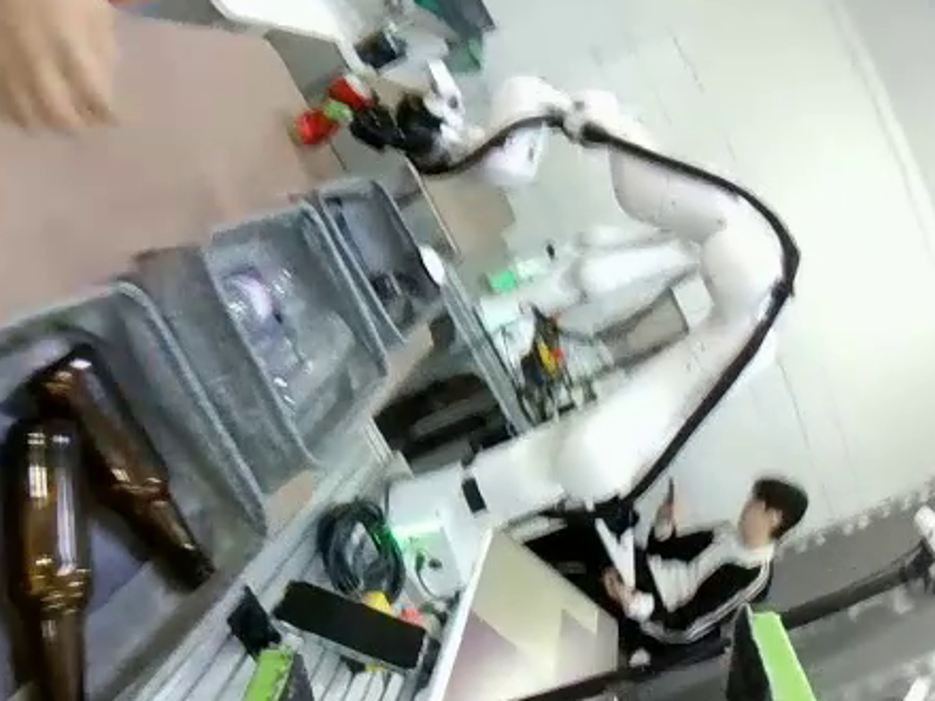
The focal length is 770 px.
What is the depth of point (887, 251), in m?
2.944
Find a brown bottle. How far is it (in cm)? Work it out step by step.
Position in the image: (75, 389)
Edge pixels: (100, 492), (159, 453)
Size in the image = sqrt((159 - 100)**2 + (492 - 453)**2) = 71 px
Actual size ~ 4.9 cm
Depth = focal length * actual size / size in the image = 770 * 4.9 / 71 = 53.1 cm
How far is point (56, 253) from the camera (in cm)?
58.0
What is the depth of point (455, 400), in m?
2.563
